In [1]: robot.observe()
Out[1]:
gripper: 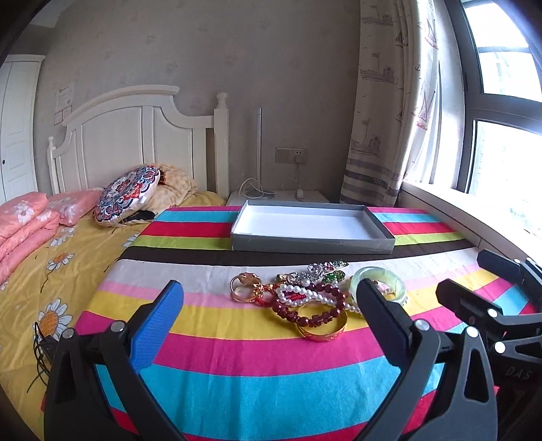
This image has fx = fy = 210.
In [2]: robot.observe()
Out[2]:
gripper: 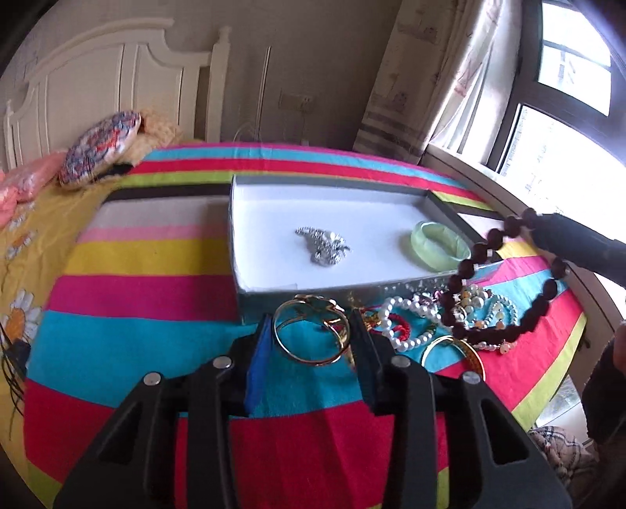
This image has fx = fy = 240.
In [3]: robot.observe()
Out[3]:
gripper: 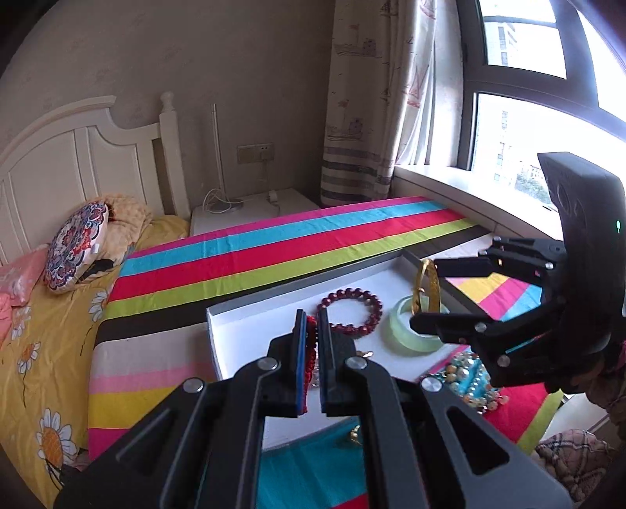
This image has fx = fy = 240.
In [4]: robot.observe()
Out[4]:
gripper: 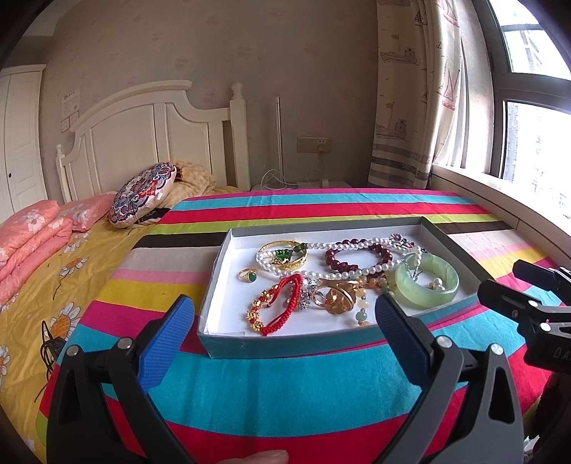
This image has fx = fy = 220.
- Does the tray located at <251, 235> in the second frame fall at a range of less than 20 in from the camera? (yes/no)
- yes
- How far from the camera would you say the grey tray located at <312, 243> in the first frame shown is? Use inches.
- 13.1 in
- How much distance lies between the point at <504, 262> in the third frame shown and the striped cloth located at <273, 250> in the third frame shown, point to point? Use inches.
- 13.6 in
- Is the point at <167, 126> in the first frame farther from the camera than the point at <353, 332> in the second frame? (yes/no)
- yes
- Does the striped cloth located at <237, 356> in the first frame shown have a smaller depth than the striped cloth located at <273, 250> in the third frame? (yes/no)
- yes
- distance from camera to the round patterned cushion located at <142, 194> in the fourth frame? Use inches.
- 27.9 in
